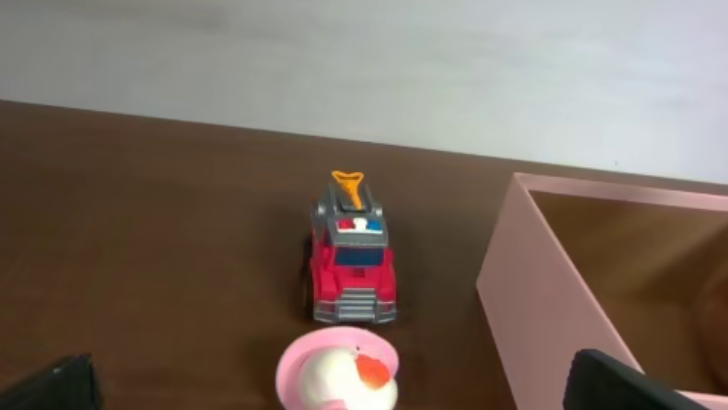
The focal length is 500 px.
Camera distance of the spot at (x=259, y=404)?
Looks like 0.280 m.
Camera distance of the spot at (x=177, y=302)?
Looks like 0.341 m.
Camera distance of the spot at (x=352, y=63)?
Looks like 0.585 m.
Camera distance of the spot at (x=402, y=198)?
Looks like 0.515 m.
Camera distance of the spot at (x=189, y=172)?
Looks like 0.503 m.
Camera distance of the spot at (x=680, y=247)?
Looks like 0.390 m.
